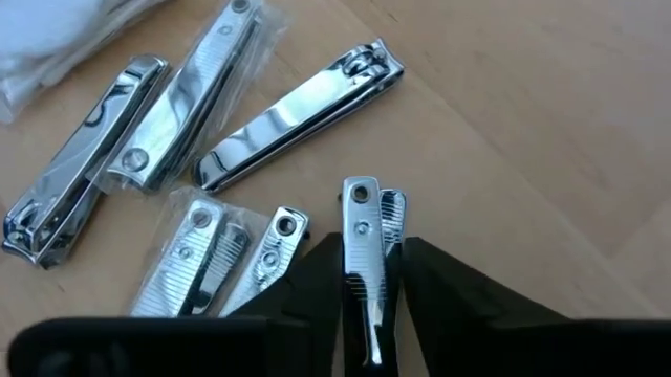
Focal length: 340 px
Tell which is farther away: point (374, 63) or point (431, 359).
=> point (374, 63)
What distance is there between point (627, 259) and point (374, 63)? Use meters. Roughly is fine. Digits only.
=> 0.09
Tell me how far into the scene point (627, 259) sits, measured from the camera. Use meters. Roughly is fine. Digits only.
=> 0.09
